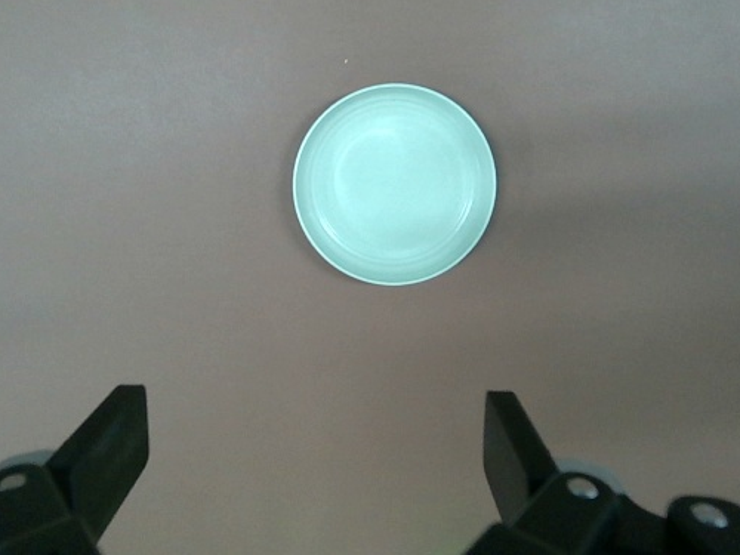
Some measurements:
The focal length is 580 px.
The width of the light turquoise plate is 0.182 meters.
